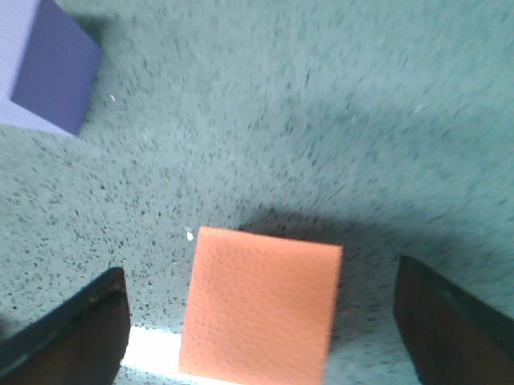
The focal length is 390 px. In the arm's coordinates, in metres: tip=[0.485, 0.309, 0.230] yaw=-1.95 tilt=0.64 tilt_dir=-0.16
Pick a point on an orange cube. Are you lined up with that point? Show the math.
Orange cube: at (263, 292)
Spot straight below the gripper: (283, 290)
Offset right in the image ≈ -0.009 m
Offset up in the image ≈ 0.000 m
Image right, in the arm's axes = (cos(yaw), sin(yaw)) = (cos(-1.95), sin(-1.95)) = (-0.370, -0.929)
Image up, in the arm's axes = (-sin(yaw), cos(yaw)) = (0.929, -0.370)
Move = offset right × image right + offset up × image up = -0.009 × (-0.370, -0.929) + 0.000 × (0.929, -0.370) = (0.003, 0.008) m
Goal = tip + move = (0.485, 0.309) + (0.003, 0.008) = (0.488, 0.317) m
Distance to move = √(0.003² + 0.008²) = 0.009 m
Lined up (within 0.02 m)? 0.009 < 0.02, so yes
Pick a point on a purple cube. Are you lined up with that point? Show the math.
Purple cube: at (49, 56)
Spot straight below the gripper: (283, 290)
Offset right in the image ≈ -0.119 m
Offset up in the image ≈ 0.121 m
Image right, in the arm's axes = (cos(yaw), sin(yaw)) = (cos(-1.95), sin(-1.95)) = (-0.370, -0.929)
Image up, in the arm's axes = (-sin(yaw), cos(yaw)) = (0.929, -0.370)
Move = offset right × image right + offset up × image up = -0.119 × (-0.370, -0.929) + 0.121 × (0.929, -0.370) = (0.156, 0.066) m
Goal = tip + move = (0.485, 0.309) + (0.156, 0.066) = (0.641, 0.375) m
Distance to move = √(0.156² + 0.066²) = 0.169 m
Lined up (within 0.02 m)? 0.169 ≥ 0.02, so no
